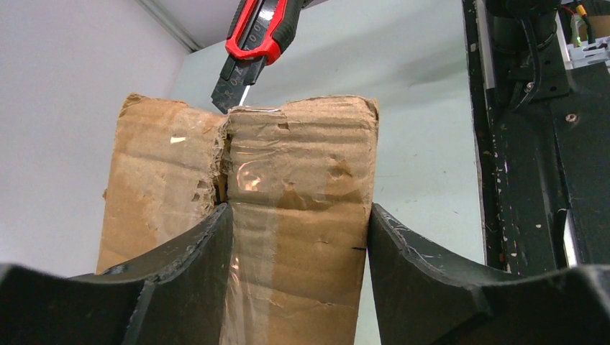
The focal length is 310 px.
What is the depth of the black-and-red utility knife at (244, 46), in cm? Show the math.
True size: about 2.8 cm
Edge pixels: (227, 38), (275, 60)
Size in the image = sqrt((275 - 227)^2 + (60 - 38)^2) = 53 px
Distance from the camera = focal length * true size / size in the image = 310 * 2.8 / 53 = 16.4 cm
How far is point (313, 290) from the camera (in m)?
0.128
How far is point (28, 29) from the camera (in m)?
0.577
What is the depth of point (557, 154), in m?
0.332
